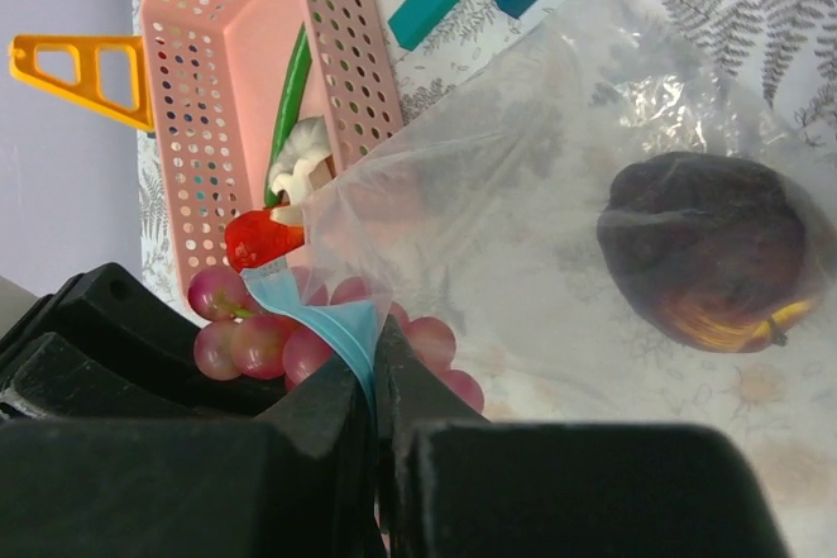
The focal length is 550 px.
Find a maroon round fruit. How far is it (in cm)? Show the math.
Location: (714, 252)
Edges: (647, 161), (778, 341)
Size in the image = √((778 − 647)² + (341 − 161)²) = 223 px
True size ≈ 10.1 cm
Depth = focal length × true size / size in the image = 550 × 10.1 / 223 = 24.9 cm
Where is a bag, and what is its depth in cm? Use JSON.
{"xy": [545, 204], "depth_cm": 31.4}
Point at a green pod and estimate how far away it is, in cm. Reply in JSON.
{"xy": [288, 103], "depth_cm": 45.3}
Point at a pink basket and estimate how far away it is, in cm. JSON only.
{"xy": [205, 115], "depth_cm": 50.7}
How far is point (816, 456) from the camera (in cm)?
23.1
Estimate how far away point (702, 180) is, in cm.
25.7
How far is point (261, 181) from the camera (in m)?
0.51
